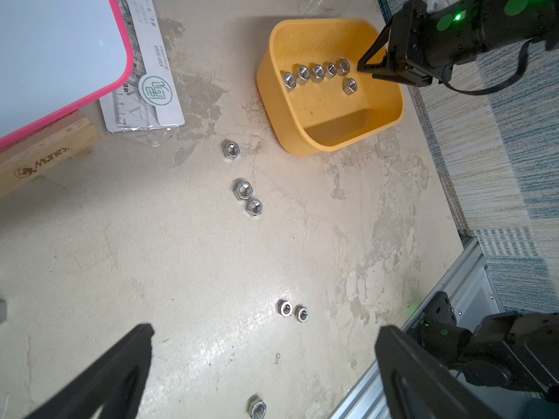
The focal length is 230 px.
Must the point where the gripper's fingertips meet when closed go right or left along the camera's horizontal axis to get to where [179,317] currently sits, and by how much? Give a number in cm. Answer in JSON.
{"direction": "left", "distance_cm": 10.2}

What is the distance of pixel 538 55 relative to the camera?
1.369 ft

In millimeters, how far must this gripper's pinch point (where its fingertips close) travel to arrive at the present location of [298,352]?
252

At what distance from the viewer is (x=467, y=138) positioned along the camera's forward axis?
1.759 feet

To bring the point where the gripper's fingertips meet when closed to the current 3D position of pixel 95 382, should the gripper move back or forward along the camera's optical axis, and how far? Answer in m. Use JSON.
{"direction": "back", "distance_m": 0.031}

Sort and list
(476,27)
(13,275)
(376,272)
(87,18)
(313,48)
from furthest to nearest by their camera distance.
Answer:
(376,272) > (313,48) > (476,27) > (13,275) > (87,18)

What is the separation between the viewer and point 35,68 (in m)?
0.144

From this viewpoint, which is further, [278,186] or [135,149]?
[278,186]

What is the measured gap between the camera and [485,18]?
9.46 inches

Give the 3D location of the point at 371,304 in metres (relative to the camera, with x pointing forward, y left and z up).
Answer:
(0.390, -0.149, -0.144)

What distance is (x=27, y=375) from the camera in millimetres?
184

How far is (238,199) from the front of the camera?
0.293m

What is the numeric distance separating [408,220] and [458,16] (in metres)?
0.308

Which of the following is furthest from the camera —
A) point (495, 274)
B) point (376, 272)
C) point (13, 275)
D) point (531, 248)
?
point (495, 274)

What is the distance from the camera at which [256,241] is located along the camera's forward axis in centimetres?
30.1

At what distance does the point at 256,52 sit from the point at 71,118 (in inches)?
9.91

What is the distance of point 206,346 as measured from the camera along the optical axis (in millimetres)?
256

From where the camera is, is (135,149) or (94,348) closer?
(94,348)

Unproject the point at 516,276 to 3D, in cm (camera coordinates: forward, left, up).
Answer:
(56.3, -54.4, -14.4)

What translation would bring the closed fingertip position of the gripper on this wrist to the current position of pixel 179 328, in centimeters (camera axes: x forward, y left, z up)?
(14.8, 10.1, -6.8)

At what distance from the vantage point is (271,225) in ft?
1.032

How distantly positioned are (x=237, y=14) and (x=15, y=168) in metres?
0.311

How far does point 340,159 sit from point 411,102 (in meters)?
0.281

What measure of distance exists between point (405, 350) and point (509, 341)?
0.373 metres

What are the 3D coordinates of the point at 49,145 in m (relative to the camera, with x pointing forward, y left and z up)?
(0.161, 0.165, 0.043)

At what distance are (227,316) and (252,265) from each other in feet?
0.198
